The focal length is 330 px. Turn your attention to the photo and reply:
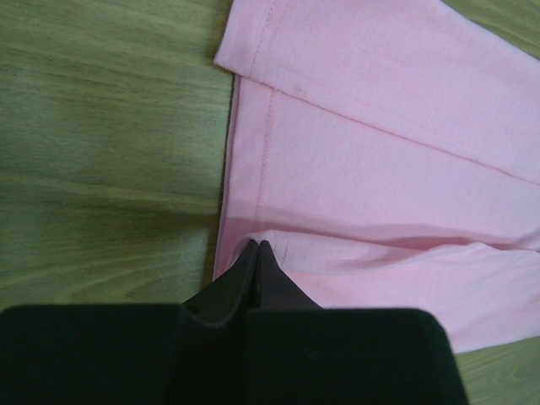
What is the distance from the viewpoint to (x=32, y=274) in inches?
5.42

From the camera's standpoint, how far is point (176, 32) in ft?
0.444

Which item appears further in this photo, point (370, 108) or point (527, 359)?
point (527, 359)

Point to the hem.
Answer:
[274, 239]

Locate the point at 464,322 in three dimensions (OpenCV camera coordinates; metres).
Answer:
(0.174, 0.105, 0.296)

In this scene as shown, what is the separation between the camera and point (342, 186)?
193mm

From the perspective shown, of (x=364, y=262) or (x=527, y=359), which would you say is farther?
(x=527, y=359)

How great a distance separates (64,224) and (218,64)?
0.095 m

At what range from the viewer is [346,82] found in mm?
175

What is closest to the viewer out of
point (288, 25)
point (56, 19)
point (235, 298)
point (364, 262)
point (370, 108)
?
point (235, 298)

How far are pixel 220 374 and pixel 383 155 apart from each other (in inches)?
6.82

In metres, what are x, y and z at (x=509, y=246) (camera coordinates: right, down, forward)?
(0.211, 0.035, 0.291)

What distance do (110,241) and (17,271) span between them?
37mm

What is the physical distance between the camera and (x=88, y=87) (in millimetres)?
128

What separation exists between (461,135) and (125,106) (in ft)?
0.692

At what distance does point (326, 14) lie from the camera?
15.9cm

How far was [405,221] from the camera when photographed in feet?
0.739

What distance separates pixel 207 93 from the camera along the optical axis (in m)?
0.148
